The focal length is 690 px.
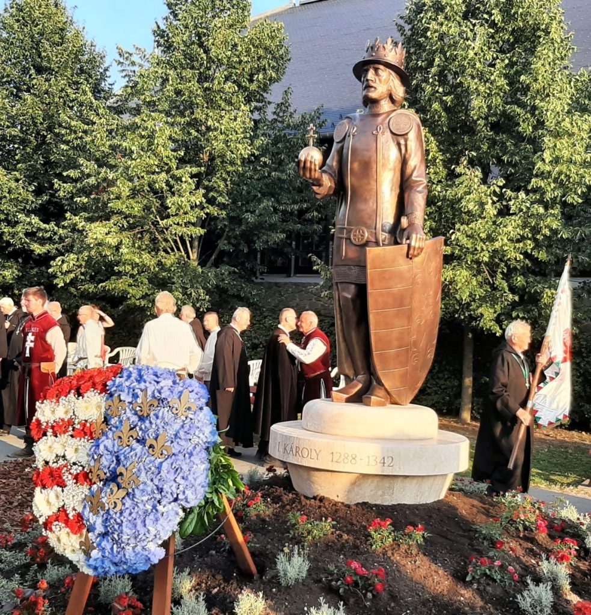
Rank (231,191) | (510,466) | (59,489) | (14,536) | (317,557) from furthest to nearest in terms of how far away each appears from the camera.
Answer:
(231,191), (510,466), (14,536), (317,557), (59,489)

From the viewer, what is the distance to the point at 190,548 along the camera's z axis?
4.53 m

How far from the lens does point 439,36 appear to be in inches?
546

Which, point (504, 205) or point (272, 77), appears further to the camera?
point (272, 77)

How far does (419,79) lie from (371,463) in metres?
11.3

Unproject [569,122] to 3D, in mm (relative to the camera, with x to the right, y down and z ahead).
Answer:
(4958, -3344, 12539)

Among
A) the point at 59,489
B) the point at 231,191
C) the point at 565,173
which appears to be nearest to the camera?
the point at 59,489

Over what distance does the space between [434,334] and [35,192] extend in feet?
56.9

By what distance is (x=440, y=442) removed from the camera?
531cm

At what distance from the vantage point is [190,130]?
55.3ft

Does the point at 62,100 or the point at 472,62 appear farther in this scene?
the point at 62,100

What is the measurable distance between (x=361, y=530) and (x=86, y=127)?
14730mm

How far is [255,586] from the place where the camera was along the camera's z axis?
3.97m

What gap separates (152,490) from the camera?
3301mm

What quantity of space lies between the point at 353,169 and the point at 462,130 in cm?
945

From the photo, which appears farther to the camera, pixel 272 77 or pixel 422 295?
pixel 272 77

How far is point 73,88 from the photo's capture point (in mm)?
20281

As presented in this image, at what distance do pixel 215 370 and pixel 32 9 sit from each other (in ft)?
49.6

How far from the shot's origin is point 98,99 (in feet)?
67.3

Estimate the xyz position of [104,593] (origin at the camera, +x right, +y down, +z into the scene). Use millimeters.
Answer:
(-1101, 1646, 3992)

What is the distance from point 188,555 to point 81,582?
3.71 ft

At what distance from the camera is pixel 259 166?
676 inches

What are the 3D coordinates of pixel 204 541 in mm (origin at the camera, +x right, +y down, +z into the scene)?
(-626, 1615, 4781)
